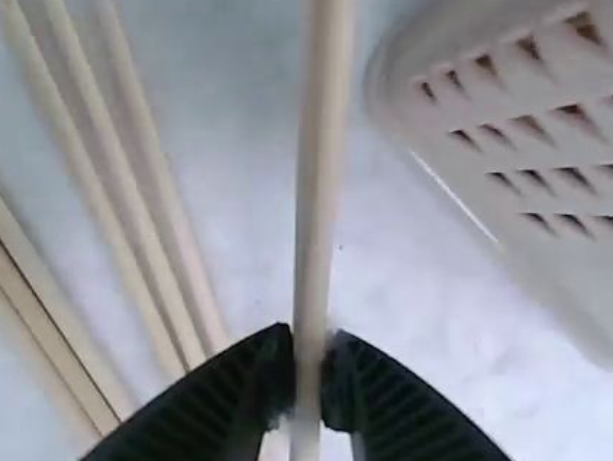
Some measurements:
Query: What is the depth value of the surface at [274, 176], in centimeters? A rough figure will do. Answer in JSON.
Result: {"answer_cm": 19}
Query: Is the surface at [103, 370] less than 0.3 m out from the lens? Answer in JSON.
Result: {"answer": true}
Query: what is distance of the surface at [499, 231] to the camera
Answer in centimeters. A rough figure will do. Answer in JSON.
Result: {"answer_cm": 21}
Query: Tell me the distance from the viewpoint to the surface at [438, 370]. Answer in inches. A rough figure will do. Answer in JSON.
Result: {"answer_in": 9}
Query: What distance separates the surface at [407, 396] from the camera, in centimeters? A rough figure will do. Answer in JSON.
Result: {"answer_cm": 11}
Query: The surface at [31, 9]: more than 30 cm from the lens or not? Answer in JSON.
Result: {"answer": false}
